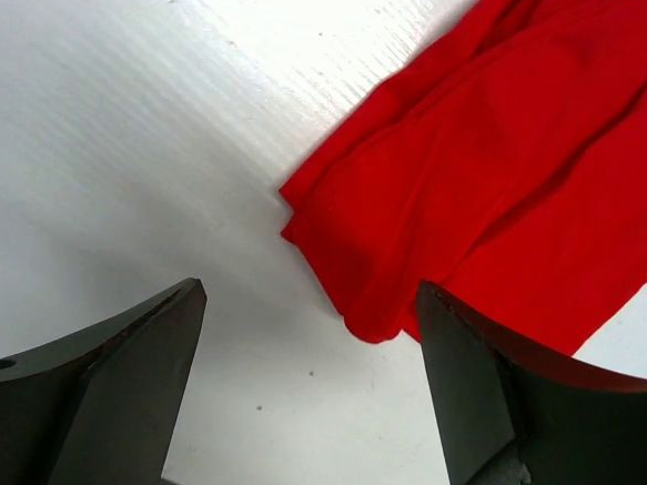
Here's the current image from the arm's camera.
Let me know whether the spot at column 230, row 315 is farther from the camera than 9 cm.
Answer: Yes.
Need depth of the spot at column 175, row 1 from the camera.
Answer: Approximately 16.5 cm.
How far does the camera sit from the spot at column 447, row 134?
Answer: Approximately 19.4 cm.
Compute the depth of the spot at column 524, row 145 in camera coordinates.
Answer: Approximately 20.1 cm.
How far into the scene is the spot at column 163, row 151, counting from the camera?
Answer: Approximately 18.3 cm.
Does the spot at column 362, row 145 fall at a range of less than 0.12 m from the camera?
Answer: No.
